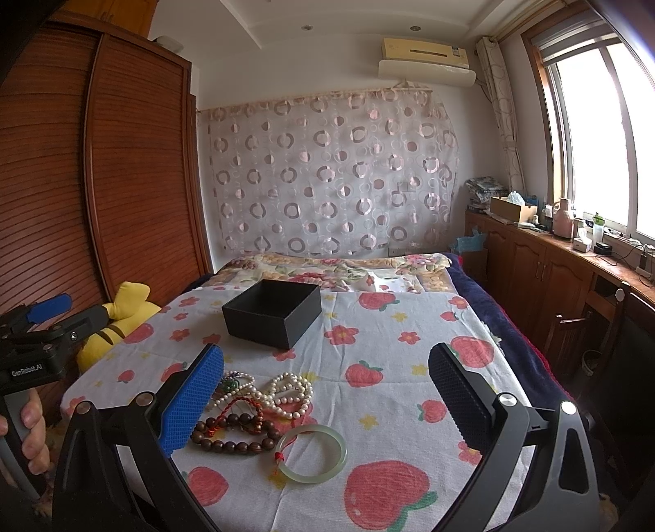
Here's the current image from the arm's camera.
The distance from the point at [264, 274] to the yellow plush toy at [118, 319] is 0.8 m.
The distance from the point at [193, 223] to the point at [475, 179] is 2.3 m.
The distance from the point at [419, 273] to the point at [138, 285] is 1.3 m.
